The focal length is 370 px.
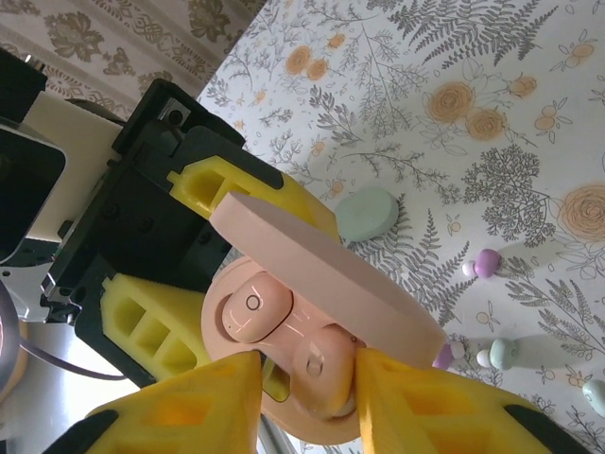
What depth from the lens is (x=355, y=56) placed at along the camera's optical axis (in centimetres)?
41.1

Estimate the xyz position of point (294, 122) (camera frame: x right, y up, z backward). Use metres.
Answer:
(-0.013, 0.124, -0.440)

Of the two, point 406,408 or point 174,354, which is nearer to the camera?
point 406,408

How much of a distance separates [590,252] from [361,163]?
201mm

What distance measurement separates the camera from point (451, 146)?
32.0cm

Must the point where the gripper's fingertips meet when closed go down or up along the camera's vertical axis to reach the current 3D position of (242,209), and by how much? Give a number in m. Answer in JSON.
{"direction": "up", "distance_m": 0.039}

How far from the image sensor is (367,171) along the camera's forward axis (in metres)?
0.36

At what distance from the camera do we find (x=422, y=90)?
0.35 metres

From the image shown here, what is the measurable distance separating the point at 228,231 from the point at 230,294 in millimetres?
35

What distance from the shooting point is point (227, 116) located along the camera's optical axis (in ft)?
1.71

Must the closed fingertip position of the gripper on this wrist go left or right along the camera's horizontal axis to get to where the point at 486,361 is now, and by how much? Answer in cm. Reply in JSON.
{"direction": "right", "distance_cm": 12.6}

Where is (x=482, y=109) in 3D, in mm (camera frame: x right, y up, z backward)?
(151, 100, -312)

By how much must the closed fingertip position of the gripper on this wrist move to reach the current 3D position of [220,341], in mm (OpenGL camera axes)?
(-26, 2, -13)

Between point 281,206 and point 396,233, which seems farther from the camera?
point 396,233

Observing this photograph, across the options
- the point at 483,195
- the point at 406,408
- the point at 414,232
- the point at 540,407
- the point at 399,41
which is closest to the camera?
the point at 406,408

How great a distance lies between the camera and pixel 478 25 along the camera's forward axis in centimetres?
33.4

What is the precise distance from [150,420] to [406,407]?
0.143ft

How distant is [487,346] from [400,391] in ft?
0.77

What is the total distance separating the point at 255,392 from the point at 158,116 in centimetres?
10.9

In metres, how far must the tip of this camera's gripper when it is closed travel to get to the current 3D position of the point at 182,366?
0.05

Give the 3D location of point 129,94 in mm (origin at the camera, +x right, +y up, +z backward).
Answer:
(-289, 217, -601)

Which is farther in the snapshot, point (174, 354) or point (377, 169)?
point (377, 169)

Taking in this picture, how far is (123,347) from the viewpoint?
11.8cm

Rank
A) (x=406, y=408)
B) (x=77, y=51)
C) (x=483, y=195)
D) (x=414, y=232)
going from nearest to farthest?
(x=406, y=408) → (x=483, y=195) → (x=414, y=232) → (x=77, y=51)

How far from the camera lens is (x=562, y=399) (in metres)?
0.23

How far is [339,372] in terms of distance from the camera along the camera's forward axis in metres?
0.09
